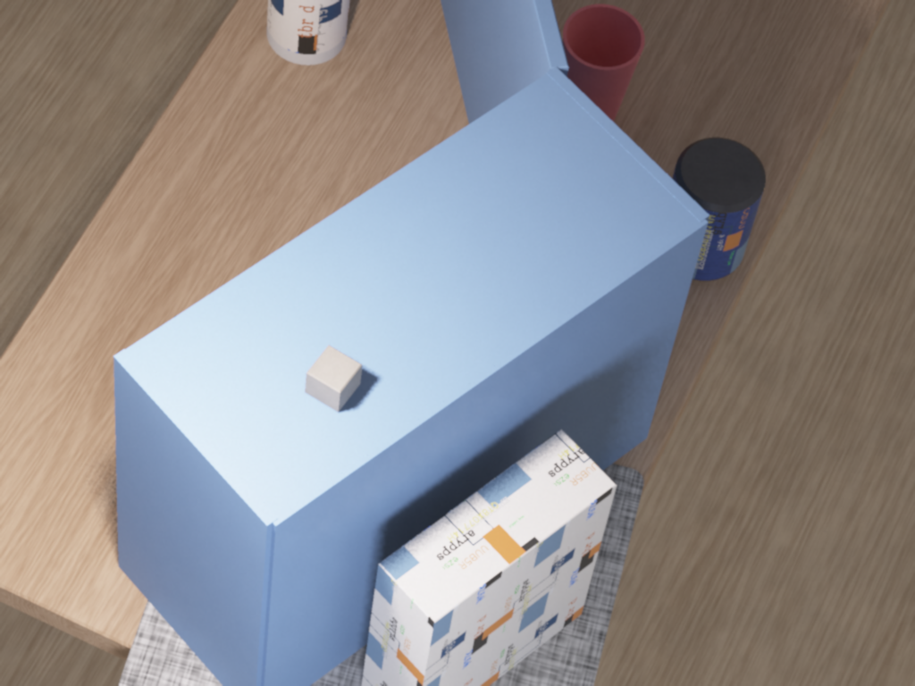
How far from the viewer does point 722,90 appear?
2.579m

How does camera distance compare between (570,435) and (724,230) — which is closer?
(570,435)

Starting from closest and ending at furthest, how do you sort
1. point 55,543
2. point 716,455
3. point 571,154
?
point 571,154 < point 55,543 < point 716,455

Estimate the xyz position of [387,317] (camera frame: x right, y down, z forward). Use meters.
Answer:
(-0.049, -0.018, 2.058)

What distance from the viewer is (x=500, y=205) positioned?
2.115 meters

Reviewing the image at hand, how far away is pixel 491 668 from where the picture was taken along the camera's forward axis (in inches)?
87.84

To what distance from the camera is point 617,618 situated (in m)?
3.339

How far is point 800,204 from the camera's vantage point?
12.006 feet

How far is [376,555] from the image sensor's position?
7.030 feet

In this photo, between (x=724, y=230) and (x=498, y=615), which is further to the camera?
(x=724, y=230)

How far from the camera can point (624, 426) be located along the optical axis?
232.6cm

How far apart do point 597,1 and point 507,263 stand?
1.935ft

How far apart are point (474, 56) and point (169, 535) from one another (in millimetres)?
547

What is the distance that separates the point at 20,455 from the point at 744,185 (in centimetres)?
61.7

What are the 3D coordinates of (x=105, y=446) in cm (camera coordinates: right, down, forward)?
(-27.7, 8.1, 234.2)

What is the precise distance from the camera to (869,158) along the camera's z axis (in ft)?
12.158

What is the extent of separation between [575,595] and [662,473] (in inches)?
47.29
